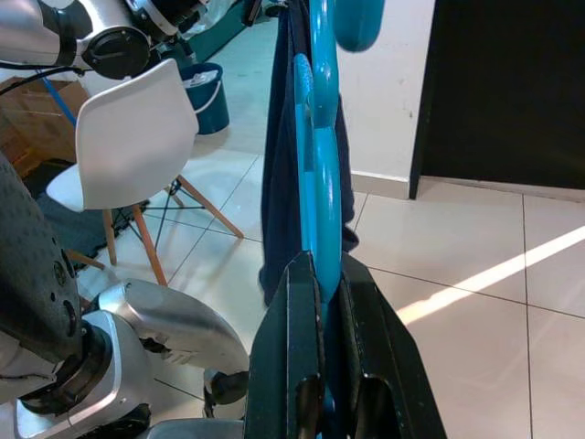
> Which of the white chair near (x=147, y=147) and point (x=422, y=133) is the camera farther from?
Point (x=422, y=133)
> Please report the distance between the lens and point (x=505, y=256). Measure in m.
1.123 m
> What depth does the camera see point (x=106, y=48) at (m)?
0.373 m
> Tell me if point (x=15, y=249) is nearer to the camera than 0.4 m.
Yes
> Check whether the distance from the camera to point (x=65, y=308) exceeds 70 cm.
No
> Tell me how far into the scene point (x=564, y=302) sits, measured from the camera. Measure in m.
1.008 m
